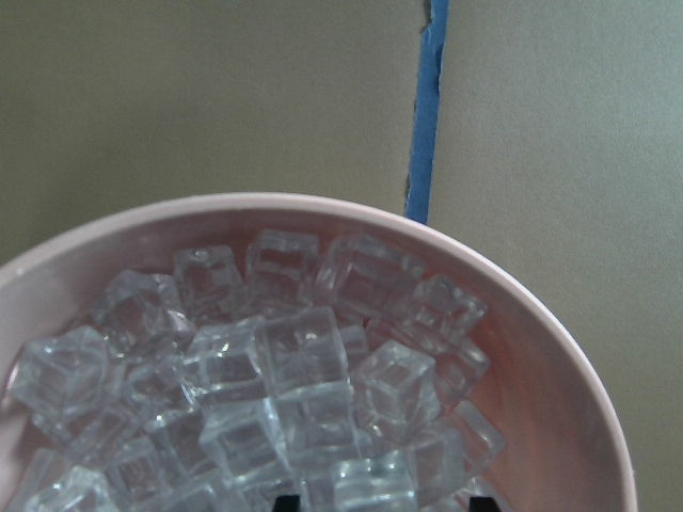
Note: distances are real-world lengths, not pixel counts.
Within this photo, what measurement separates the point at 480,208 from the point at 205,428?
14.2 cm

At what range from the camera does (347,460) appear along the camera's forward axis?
159mm

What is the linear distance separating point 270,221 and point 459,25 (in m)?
0.131

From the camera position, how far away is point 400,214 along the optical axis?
0.214 meters

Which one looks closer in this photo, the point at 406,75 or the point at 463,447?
the point at 463,447

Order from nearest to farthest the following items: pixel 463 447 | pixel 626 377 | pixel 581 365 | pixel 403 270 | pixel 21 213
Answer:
1. pixel 581 365
2. pixel 403 270
3. pixel 463 447
4. pixel 21 213
5. pixel 626 377

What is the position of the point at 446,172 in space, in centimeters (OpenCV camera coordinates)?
(4.5, -3.6, 21.3)

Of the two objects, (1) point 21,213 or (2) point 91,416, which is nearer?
(2) point 91,416

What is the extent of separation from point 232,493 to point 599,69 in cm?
22.2

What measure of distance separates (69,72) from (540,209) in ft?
0.668

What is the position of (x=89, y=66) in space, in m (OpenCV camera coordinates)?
(-0.099, -0.074, 0.193)

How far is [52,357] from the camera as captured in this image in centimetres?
14.9

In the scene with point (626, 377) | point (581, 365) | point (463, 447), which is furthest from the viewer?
point (626, 377)

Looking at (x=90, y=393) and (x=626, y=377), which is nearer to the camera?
(x=90, y=393)

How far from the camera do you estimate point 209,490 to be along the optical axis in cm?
15.8

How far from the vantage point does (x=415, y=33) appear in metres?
0.204

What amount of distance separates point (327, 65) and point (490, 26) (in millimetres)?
71

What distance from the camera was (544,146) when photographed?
0.217 m

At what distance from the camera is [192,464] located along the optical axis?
0.159m

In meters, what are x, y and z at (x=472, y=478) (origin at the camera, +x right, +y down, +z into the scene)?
(0.048, 0.083, 0.184)

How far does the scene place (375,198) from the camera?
0.212 m

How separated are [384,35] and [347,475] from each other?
0.168 metres

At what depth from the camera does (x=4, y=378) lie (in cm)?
14.7
